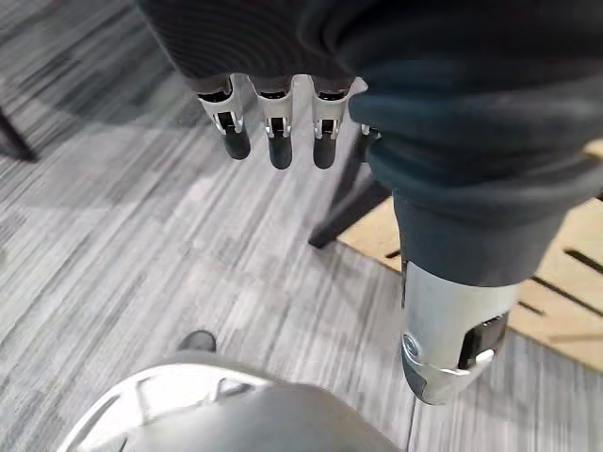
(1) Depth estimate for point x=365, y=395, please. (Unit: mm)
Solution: Approximately 650 mm.
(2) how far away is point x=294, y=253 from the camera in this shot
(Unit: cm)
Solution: 73.8 cm, roughly.
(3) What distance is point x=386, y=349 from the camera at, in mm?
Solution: The depth is 707 mm.
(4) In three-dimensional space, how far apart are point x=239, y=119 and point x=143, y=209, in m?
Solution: It comes to 0.641 m.
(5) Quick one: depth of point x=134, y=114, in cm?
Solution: 78.2 cm.
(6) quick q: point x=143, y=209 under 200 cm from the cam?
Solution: yes
